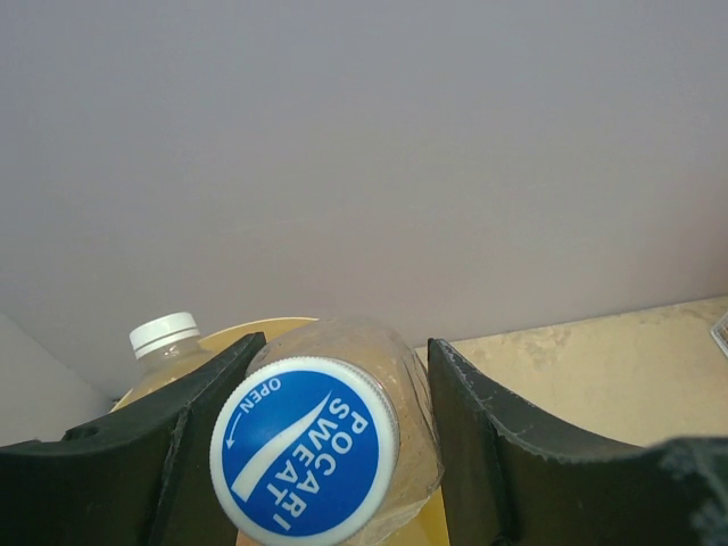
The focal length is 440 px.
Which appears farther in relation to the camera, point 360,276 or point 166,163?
point 360,276

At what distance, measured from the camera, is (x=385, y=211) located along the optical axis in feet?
1.329

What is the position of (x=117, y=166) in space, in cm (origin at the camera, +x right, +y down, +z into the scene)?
(-19.4, -8.4, 33.5)

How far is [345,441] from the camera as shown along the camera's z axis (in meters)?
0.085

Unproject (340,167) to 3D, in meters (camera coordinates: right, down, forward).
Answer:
(-0.025, -0.089, 0.364)

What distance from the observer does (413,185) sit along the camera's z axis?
1.274 feet

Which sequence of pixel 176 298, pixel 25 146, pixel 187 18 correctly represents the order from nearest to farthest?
pixel 187 18, pixel 25 146, pixel 176 298

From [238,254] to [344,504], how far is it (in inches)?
14.28

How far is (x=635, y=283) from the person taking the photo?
0.548m

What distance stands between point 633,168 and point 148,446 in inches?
17.96

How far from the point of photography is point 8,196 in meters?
0.339

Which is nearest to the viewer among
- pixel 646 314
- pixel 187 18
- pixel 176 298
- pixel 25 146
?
pixel 187 18

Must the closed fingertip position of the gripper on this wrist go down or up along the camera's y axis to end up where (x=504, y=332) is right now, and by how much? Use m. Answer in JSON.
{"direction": "down", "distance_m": 0.050}

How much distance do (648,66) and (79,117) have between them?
16.50 inches

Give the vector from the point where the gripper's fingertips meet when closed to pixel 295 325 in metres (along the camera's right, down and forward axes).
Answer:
(-0.046, 0.011, 0.169)

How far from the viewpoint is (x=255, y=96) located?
1.020 feet

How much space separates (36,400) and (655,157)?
25.55 inches

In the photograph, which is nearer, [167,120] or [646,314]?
[167,120]

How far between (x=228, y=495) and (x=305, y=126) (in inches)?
11.59

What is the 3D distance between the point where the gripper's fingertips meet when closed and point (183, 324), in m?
0.172

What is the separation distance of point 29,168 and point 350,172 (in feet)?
0.792

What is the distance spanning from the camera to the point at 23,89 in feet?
0.937

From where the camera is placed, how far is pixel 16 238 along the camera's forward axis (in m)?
0.369

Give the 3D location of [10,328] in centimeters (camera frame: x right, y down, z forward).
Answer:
(-35.4, 5.1, 43.0)

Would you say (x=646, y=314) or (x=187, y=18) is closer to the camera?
(x=187, y=18)

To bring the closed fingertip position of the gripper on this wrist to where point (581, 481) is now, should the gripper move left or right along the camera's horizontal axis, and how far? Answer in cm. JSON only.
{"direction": "right", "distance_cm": 3.0}

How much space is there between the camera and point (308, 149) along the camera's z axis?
1.142ft
